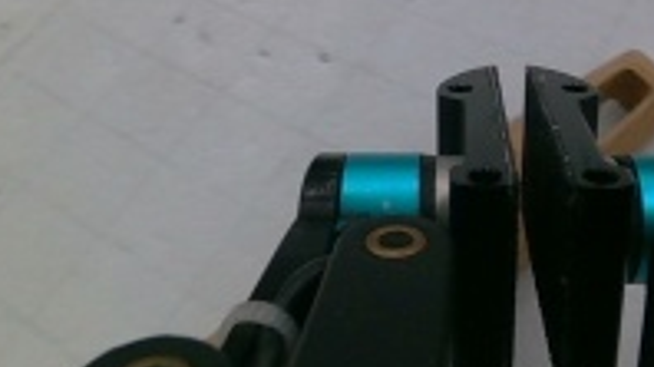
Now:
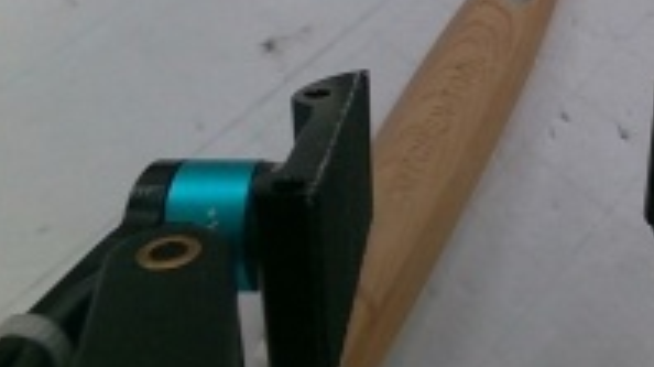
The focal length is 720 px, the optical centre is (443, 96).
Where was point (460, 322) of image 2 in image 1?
[155, 271]
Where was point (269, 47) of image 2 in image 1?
out of view
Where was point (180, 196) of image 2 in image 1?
on the gripper
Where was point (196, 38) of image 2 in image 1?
out of view
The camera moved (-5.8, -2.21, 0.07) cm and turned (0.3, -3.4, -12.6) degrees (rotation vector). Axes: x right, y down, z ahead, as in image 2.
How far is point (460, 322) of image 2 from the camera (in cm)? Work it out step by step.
Match in image 1: (155, 271)
Lens distortion: small
With the camera's turn undone = (155, 271) rotated by (-0.3, 3.4, 12.6) degrees = (172, 210)
Parallax in x = 172 - 460 = -288 px
Pixels from centre = 172 - 443 = -271 px
Depth = (focal length * move right - pixels from centre * move ahead) / parallax = (720 * (-5.8) - (-271) * 0.07) / (-288) = (-4176 - (-18.97)) / (-288) = -4157.03 / (-288) = 14.4 cm
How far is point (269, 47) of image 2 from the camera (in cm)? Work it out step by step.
Match in image 1: out of view, so can't triangulate
Depth by eye: about 18.1 cm
